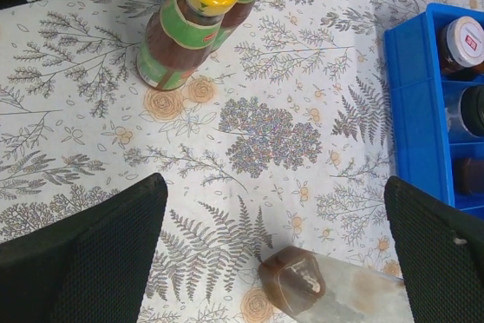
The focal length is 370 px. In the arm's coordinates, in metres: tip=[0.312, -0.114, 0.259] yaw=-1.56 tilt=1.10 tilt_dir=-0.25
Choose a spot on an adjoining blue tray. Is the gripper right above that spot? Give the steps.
Adjoining blue tray: at (427, 154)
Where the gripper would land: (165, 189)
Gap right in the picture ≈ 0.298 m
Gap up in the picture ≈ 0.046 m
Picture right, in the arm's axes = (cos(yaw), sin(yaw)) = (cos(-1.56), sin(-1.56)) = (0.011, -1.000)
Picture up, in the arm's axes = (-sin(yaw), cos(yaw)) = (1.000, 0.011)
Move = gap right × picture right + gap up × picture up = 0.298 × (0.011, -1.000) + 0.046 × (1.000, 0.011) = (0.049, -0.297) m
Goal = tip + move = (0.312, -0.114) + (0.049, -0.297) = (0.361, -0.411) m
Distance to move = √(0.049² + (-0.297)²) = 0.301 m
Lined up (within 0.02 m)? 0.301 ≥ 0.02, so no
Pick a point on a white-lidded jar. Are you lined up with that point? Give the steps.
White-lidded jar: at (462, 38)
Where the gripper would land: (165, 189)
Gap right in the picture ≈ 0.315 m
Gap up in the picture ≈ 0.181 m
Picture right, in the arm's axes = (cos(yaw), sin(yaw)) = (cos(-1.56), sin(-1.56)) = (0.011, -1.000)
Picture up, in the arm's axes = (-sin(yaw), cos(yaw)) = (1.000, 0.011)
Move = gap right × picture right + gap up × picture up = 0.315 × (0.011, -1.000) + 0.181 × (1.000, 0.011) = (0.184, -0.313) m
Goal = tip + move = (0.312, -0.114) + (0.184, -0.313) = (0.496, -0.427) m
Distance to move = √(0.184² + (-0.313)²) = 0.363 m
Lined up (within 0.02 m)? 0.363 ≥ 0.02, so no
